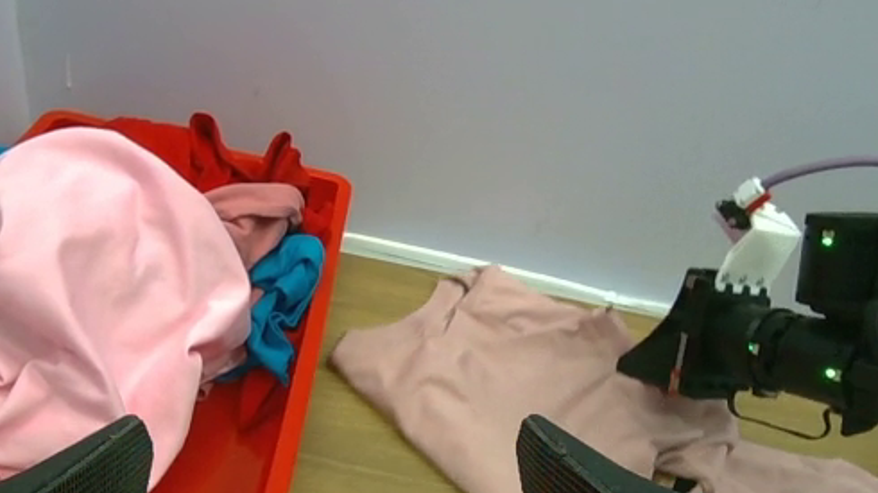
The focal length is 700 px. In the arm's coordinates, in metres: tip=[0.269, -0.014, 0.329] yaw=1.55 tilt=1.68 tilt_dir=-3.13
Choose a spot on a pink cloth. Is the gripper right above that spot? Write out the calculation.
Pink cloth: at (94, 293)
Where the gripper would land: below the image
Error right in the image ≈ -0.119 m
Error up in the image ≈ 0.230 m
Image right, in the arm's axes = (cos(yaw), sin(yaw)) = (cos(1.55), sin(1.55)) = (0.021, 1.000)
Image up, in the arm's axes = (-sin(yaw), cos(yaw)) = (-1.000, 0.021)
Move = error right × image right + error up × image up = -0.119 × (0.021, 1.000) + 0.230 × (-1.000, 0.021) = (-0.232, -0.114) m
Target = tip + move = (0.269, -0.014) + (-0.232, -0.114) = (0.037, -0.128) m
Distance to move = √((-0.232)² + (-0.114)²) = 0.258 m
Lined up (within 0.02 m)? 0.258 ≥ 0.02, so no
